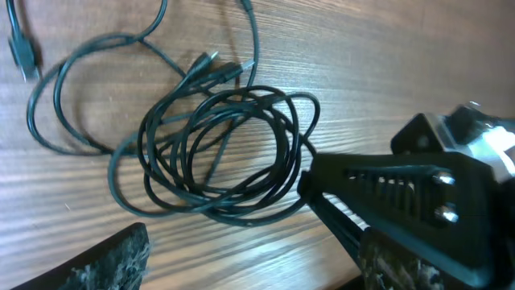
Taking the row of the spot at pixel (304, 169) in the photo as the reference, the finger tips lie below it.
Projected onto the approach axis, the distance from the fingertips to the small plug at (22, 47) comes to 94mm.
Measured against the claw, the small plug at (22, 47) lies left.
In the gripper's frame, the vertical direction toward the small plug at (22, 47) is up.
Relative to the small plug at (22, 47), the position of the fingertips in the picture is lower.
